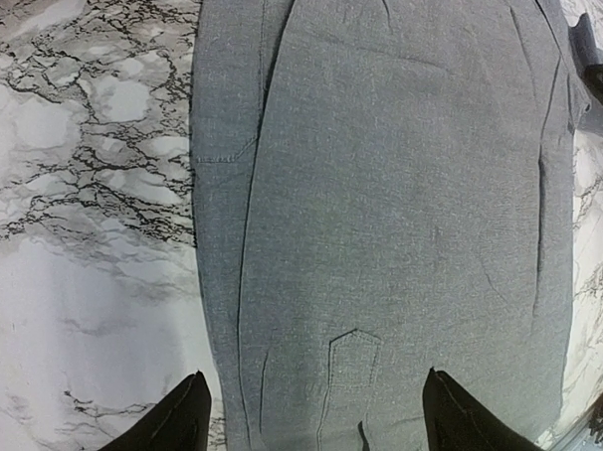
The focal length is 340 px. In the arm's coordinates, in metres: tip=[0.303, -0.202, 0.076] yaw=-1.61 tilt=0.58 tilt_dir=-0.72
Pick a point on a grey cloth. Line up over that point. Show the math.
Grey cloth: at (385, 118)
Where the gripper would land: (263, 330)
Offset right in the image ≈ 0.072 m
Offset up in the image ≈ 0.111 m
Image right, in the arm's axes = (cos(yaw), sin(yaw)) = (cos(-1.61), sin(-1.61)) = (-0.039, -0.999)
Image up, in the arm's axes = (-sin(yaw), cos(yaw)) = (0.999, -0.039)
Move = offset right × image right + offset up × image up = 0.072 × (-0.039, -0.999) + 0.111 × (0.999, -0.039) = (0.108, -0.076) m
Goal = tip + move = (0.303, -0.202) + (0.108, -0.076) = (0.411, -0.278) m
Length of the move = √(0.108² + (-0.076)²) = 0.132 m
Lined up before moving (within 0.02 m)? 0.132 ≥ 0.02, so no
